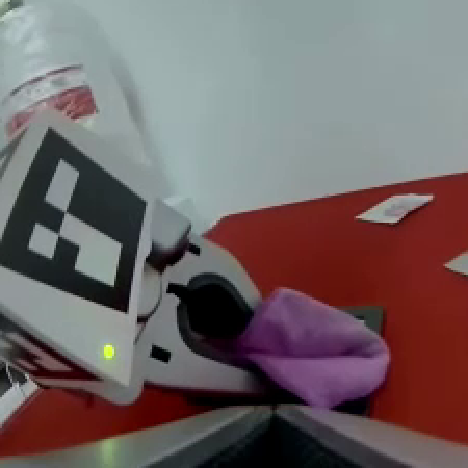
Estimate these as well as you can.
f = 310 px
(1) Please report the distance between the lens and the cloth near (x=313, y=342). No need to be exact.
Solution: roughly 19 cm
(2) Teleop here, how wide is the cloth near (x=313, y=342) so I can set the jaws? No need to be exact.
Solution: roughly 6 cm
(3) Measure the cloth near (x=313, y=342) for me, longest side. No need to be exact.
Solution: roughly 9 cm
